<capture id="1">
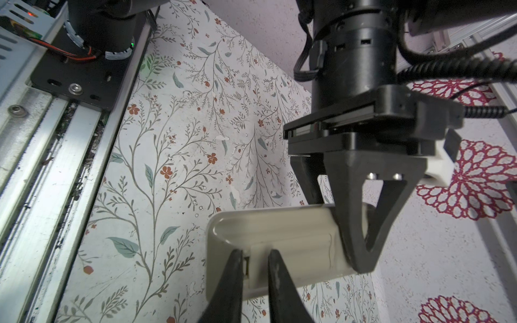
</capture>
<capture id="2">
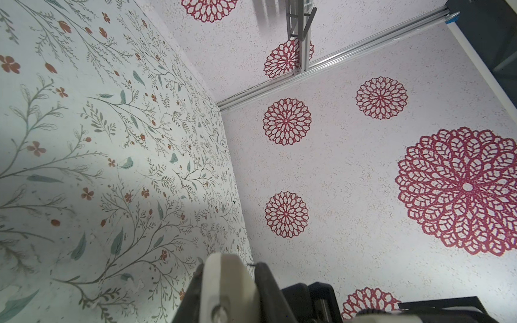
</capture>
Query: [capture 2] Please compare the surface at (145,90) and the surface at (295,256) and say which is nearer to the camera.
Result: The surface at (145,90)
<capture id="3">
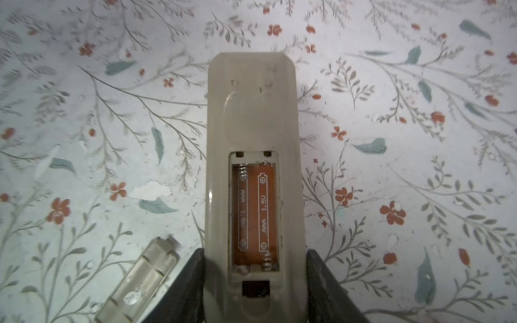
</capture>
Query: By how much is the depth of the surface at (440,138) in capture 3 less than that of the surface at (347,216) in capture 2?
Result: 0.636m
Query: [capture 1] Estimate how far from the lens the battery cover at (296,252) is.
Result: ~0.109m
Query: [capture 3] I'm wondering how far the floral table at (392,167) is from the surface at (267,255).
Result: ~0.124m
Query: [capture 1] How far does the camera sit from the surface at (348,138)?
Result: ~0.101m
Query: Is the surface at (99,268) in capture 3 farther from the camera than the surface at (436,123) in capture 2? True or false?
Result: False
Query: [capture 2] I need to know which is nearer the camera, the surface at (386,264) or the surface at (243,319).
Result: The surface at (243,319)
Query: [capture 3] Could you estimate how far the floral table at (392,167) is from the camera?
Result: ~0.144m
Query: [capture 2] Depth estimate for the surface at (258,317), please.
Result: ~0.065m
